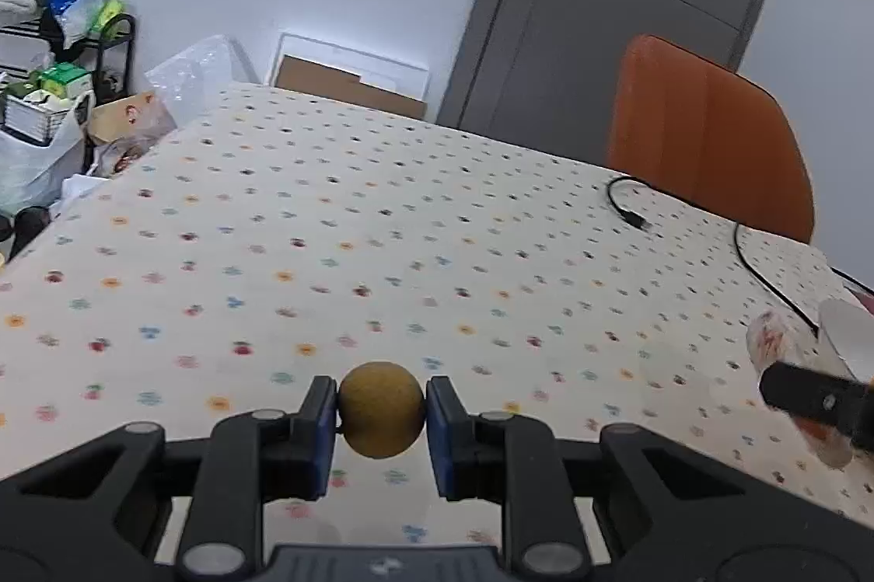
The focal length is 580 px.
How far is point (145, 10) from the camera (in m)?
1.634
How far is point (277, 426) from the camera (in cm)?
10.2
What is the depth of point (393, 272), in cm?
30.8
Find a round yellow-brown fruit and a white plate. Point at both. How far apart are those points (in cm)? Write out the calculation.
Round yellow-brown fruit: at (379, 395), depth ≈ 13.8 cm
White plate: at (858, 346), depth ≈ 35.8 cm
Offset in the image plane ≈ 39.6 cm
Depth offset = 35.8 - 13.8 = 22.0 cm
Straight-line distance = √(offset in the image plane² + depth offset²) = √(39.6² + 22.0²) = 45.3 cm
